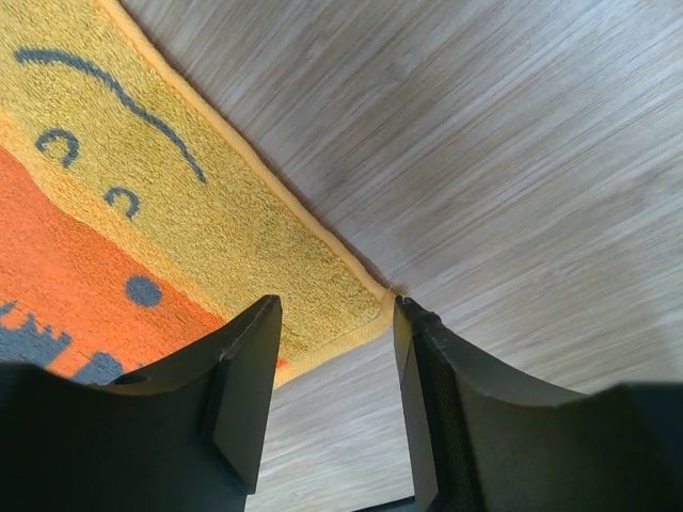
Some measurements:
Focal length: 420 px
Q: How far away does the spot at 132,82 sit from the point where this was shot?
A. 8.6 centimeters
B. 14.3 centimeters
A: B
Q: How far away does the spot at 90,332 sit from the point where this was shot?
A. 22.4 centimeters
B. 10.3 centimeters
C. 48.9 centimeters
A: A
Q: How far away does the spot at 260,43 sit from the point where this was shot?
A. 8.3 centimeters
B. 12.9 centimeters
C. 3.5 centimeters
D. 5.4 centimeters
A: B
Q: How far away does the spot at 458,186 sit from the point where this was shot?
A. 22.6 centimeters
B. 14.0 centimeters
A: B
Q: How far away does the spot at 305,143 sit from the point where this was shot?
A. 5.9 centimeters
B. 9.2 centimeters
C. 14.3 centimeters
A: C
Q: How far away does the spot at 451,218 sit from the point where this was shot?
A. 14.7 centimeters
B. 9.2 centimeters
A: A
